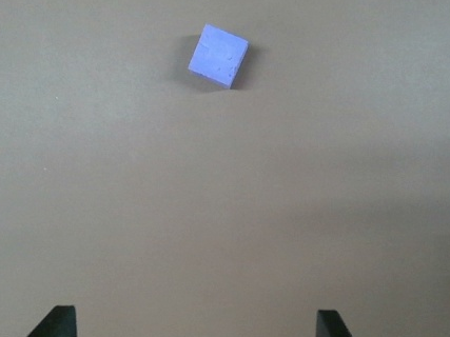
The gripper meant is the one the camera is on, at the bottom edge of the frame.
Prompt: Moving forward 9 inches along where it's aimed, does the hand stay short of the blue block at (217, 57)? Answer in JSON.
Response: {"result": true}

